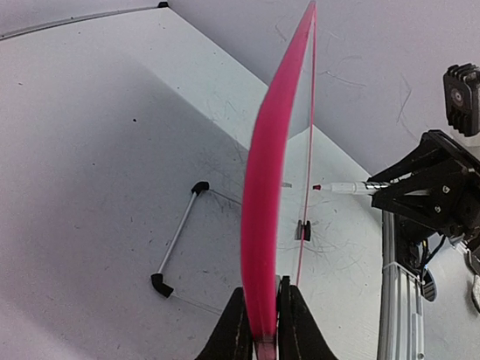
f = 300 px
the marker lateral side = right
the marker range from camera (mm) = 226
